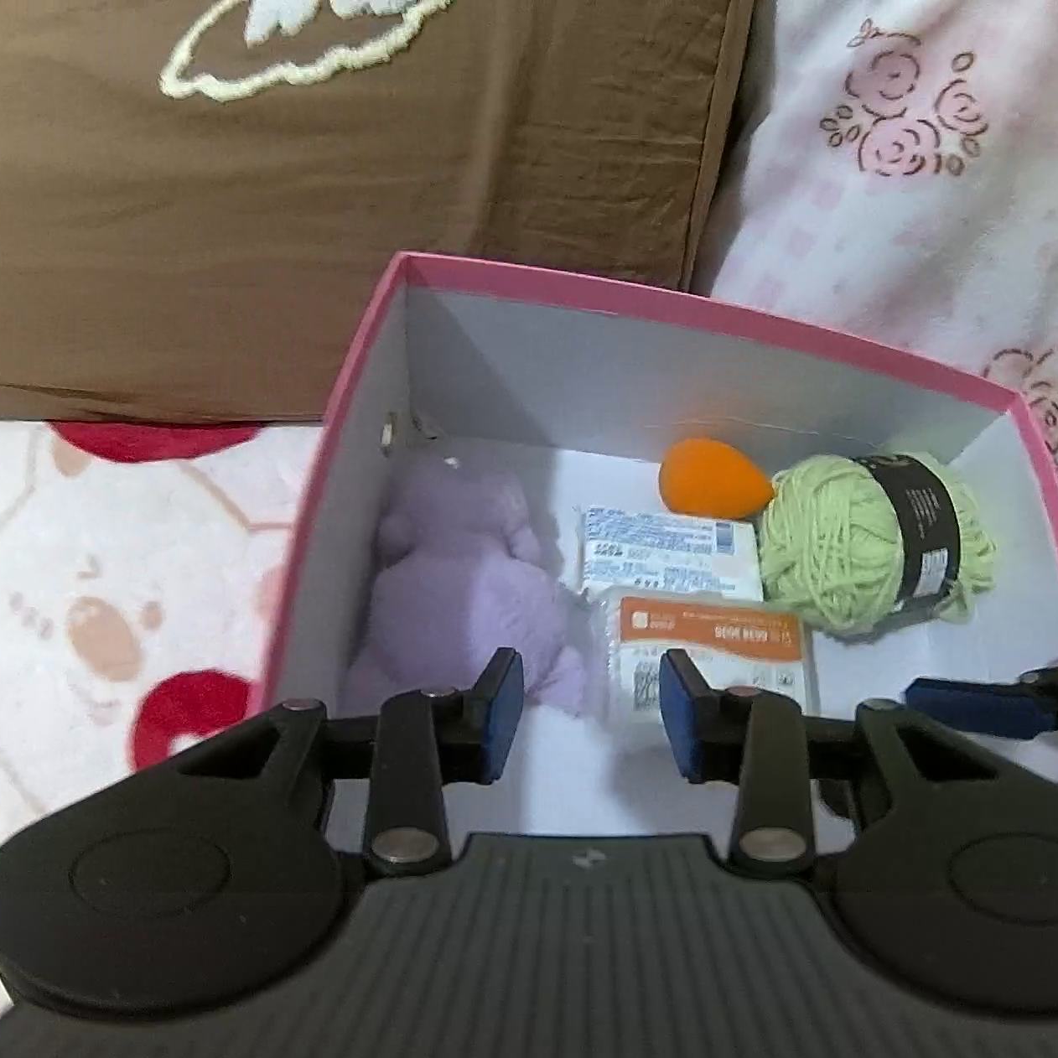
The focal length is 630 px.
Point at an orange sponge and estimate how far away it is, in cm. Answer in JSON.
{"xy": [705, 479], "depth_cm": 26.9}
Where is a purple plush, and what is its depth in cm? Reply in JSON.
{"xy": [463, 588], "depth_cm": 22.0}
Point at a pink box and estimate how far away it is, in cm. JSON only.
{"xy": [570, 376], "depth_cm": 25.6}
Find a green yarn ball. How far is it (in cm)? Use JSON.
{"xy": [831, 547], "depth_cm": 23.0}
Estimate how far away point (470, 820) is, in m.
0.217
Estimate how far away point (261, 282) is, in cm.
22.4
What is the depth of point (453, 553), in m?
0.229
